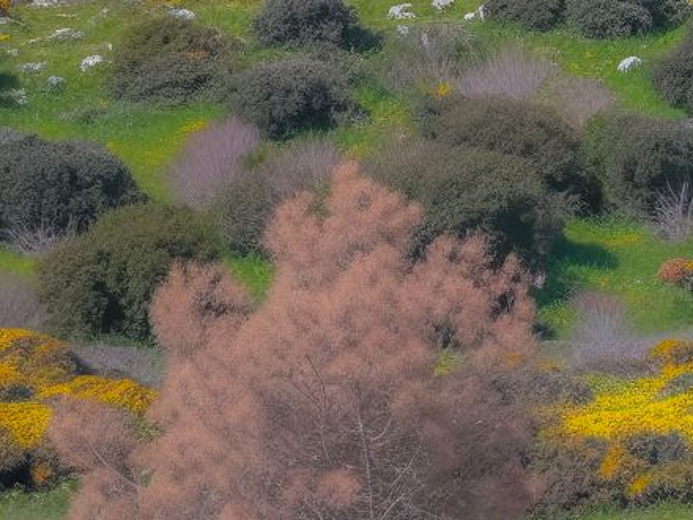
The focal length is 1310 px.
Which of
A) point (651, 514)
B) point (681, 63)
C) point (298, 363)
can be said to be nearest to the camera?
point (298, 363)

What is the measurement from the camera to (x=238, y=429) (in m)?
8.18

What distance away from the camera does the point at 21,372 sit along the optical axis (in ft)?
58.8

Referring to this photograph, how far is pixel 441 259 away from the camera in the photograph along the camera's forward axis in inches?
345

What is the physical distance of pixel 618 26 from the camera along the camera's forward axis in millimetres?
30635

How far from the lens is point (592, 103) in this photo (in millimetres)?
28055

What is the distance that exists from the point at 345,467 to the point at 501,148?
17042 millimetres

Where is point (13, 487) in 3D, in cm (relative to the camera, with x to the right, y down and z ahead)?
(-380, 260, 1489)

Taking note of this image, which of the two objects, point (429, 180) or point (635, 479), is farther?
point (429, 180)

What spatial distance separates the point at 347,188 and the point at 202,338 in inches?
58.9

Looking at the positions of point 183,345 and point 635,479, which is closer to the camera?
point 183,345

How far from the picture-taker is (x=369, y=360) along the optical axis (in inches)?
316

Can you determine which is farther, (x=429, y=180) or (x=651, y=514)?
(x=429, y=180)

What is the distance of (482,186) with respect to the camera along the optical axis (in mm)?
21722

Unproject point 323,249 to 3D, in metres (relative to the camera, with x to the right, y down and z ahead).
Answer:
(-0.16, -0.07, 8.95)

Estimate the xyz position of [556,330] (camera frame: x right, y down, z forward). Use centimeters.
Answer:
(342, 114, 2143)

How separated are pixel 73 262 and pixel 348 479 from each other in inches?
555

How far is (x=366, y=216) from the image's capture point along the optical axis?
9.01 metres

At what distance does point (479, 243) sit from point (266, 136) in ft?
61.6

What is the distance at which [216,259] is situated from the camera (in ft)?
73.7

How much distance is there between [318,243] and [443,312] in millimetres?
1068

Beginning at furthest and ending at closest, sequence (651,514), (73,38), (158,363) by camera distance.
(73,38) → (158,363) → (651,514)

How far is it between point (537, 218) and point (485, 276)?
13637mm
